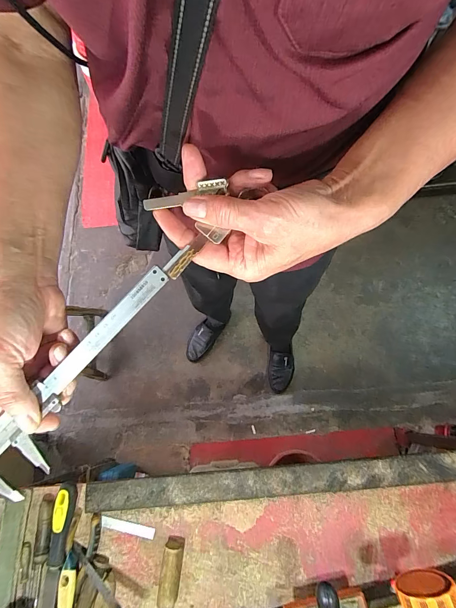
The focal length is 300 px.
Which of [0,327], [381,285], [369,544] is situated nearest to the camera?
[0,327]

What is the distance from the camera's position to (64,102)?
28.5 cm

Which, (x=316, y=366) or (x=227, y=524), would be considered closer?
(x=227, y=524)

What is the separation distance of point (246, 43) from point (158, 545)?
635 millimetres

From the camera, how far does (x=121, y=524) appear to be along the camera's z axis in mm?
492

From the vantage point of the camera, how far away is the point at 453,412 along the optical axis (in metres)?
1.23

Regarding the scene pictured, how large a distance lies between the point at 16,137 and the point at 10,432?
0.25 metres

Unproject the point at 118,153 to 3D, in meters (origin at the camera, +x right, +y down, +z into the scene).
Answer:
(-0.134, -0.185, 0.374)

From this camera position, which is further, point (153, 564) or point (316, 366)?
point (316, 366)

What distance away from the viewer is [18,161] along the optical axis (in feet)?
0.84

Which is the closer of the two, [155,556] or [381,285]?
[155,556]

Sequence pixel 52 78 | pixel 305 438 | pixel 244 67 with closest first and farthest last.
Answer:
pixel 244 67
pixel 52 78
pixel 305 438

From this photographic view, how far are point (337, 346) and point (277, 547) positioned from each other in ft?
2.94

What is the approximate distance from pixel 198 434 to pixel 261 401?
0.892ft

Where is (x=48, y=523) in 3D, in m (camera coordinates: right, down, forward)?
(-0.288, 0.352, 0.486)

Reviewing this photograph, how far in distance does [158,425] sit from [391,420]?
0.90m

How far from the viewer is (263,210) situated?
0.677ft

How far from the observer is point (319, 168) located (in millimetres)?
296

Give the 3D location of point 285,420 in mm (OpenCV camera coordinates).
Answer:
(223, 446, 1166)

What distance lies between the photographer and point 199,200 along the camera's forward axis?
22.5cm

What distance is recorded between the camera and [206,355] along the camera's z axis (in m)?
1.23

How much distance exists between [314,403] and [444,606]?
33.26 inches

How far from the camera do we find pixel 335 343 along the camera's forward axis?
1.27 m
